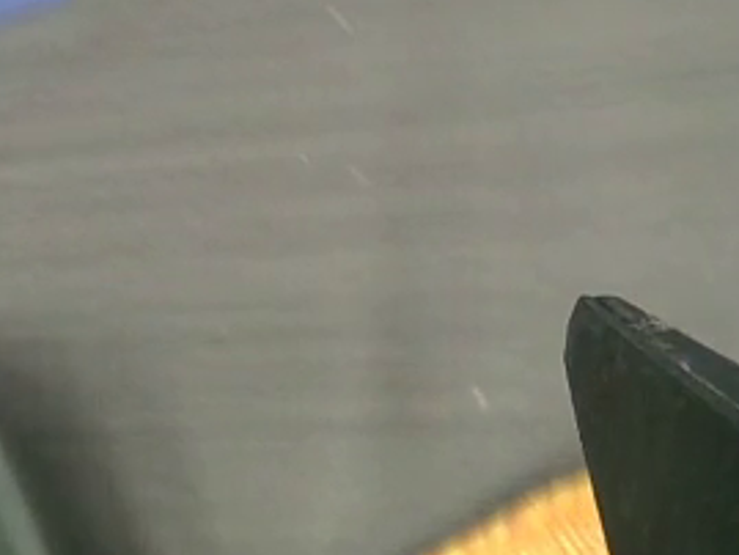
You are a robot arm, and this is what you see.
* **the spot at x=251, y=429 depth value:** 386mm
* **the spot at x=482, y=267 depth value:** 380mm
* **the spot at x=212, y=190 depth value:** 406mm
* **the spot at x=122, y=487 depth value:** 391mm
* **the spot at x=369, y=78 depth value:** 402mm
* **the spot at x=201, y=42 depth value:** 419mm
